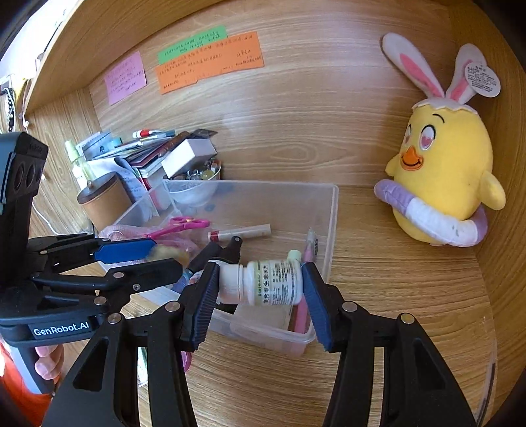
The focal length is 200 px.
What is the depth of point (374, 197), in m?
0.290
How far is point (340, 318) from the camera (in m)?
0.070
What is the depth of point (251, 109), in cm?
29.4
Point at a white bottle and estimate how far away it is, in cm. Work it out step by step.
Position in the image: (263, 282)
Edge pixels: (260, 260), (261, 305)
Size in the image = sqrt((261 - 260)**2 + (305 - 260)**2) = 45 px
True size ~ 2.7 cm
Depth = focal length * true size / size in the image = 200 * 2.7 / 45 = 12.0 cm
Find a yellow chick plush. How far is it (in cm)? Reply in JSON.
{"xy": [422, 205], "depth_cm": 14.5}
